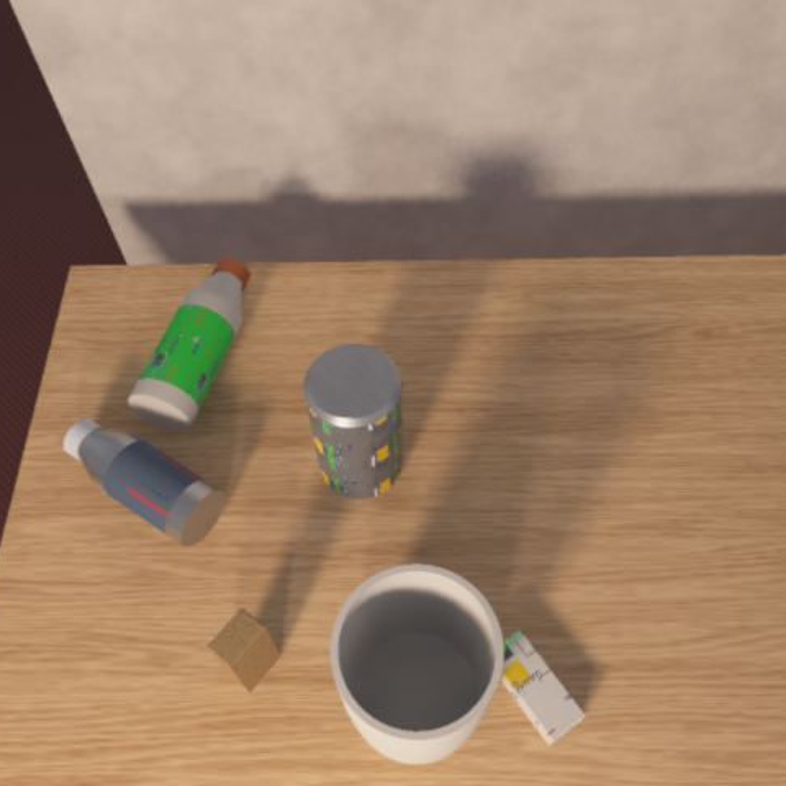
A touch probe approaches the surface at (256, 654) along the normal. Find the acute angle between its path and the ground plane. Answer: Approx. 0°
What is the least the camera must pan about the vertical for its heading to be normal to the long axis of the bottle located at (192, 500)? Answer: Approx. 34°
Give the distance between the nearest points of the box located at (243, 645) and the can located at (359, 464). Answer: Approx. 12.1 cm
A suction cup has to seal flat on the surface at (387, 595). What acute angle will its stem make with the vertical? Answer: Approx. 89°
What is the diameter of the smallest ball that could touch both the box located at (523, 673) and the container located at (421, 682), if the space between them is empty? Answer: Approx. 0.8 cm
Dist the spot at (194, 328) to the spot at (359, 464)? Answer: Approx. 18.7 cm
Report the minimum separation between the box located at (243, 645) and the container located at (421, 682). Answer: Approx. 4.9 cm
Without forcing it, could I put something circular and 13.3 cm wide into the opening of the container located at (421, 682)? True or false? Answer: False
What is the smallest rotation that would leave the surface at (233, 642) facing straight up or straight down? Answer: Approx. 0°
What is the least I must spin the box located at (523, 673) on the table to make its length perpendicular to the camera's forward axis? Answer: Approx. 55°
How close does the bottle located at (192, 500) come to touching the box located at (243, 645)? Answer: Approx. 8.4 cm
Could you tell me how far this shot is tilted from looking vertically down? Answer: Approx. 31°
